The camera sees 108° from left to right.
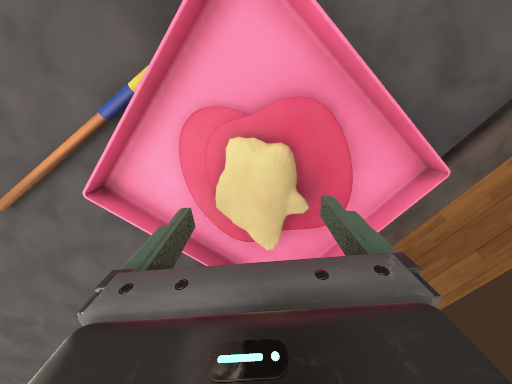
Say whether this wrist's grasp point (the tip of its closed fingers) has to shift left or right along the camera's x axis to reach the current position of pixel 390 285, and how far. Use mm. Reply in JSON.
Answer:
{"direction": "right", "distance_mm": 43}

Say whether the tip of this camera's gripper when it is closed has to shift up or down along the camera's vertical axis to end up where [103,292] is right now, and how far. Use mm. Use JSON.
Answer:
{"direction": "down", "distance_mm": 19}

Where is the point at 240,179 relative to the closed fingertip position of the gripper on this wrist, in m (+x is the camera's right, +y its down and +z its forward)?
(-0.014, -0.029, 0.005)

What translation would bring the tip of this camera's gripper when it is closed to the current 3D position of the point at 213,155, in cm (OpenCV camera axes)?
(-4.0, -5.2, 1.3)

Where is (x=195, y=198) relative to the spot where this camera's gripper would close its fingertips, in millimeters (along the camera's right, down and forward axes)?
(-65, -10, 37)

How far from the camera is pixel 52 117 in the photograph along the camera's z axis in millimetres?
186

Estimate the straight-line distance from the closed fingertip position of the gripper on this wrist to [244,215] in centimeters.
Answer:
2.2

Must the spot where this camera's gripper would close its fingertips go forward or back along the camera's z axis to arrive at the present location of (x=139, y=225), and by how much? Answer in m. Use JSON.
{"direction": "forward", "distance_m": 0.027}

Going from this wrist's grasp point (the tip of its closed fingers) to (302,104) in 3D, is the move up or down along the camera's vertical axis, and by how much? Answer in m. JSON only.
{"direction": "up", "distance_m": 0.094}

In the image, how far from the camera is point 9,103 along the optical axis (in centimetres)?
18.1

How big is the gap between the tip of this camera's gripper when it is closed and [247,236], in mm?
69

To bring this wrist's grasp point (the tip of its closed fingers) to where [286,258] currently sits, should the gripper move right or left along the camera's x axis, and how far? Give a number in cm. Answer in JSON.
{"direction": "right", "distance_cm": 4.0}

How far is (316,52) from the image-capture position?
15.7 cm

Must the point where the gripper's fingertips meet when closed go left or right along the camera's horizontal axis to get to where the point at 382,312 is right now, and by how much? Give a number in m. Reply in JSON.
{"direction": "right", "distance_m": 0.035}

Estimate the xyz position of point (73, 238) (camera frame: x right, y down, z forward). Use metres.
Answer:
(-0.234, 0.060, 0.238)

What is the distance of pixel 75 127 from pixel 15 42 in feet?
0.248

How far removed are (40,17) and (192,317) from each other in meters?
0.266

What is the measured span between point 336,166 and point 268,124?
0.079 m

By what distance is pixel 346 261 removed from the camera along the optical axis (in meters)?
0.070

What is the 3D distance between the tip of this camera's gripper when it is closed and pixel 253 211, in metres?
0.015
